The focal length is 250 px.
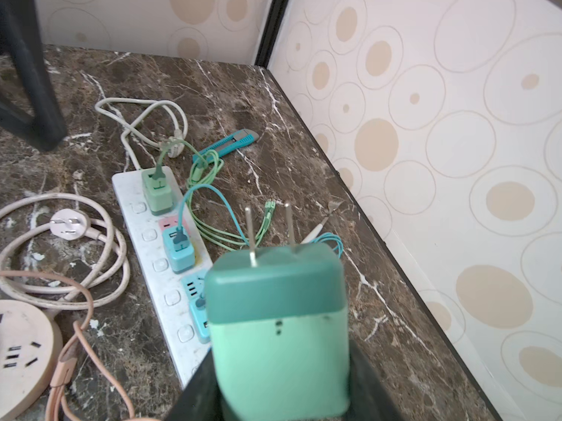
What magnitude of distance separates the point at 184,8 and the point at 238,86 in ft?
0.632

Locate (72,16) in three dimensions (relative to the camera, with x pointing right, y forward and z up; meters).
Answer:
(-0.412, 0.505, 0.361)

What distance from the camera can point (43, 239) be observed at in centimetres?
30.7

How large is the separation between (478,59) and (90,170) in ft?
1.978

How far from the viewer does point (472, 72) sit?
15.24 inches

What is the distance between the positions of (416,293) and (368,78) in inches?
16.89

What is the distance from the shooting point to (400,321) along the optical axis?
441 mm

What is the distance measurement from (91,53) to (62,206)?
1.103 feet

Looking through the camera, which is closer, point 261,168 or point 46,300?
point 46,300

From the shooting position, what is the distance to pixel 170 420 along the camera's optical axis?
2.38 inches

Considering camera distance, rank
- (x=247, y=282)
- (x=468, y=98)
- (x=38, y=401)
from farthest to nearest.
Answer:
(x=468, y=98)
(x=38, y=401)
(x=247, y=282)

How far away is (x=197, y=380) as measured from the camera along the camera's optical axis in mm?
73

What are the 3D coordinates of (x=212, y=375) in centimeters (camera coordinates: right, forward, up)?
(-2.1, 7.5, -4.6)

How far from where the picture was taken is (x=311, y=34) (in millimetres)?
618

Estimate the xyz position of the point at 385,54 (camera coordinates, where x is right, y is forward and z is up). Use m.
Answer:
(0.204, 0.486, 0.284)

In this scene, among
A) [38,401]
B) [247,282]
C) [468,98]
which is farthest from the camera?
[468,98]

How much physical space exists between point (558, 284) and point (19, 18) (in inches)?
23.76

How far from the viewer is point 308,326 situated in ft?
0.233

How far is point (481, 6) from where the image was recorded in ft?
1.188

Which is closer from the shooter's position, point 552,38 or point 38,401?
point 38,401

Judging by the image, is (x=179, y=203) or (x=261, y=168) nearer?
(x=179, y=203)

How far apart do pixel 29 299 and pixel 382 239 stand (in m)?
0.576

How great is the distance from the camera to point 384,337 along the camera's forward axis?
41.2 cm
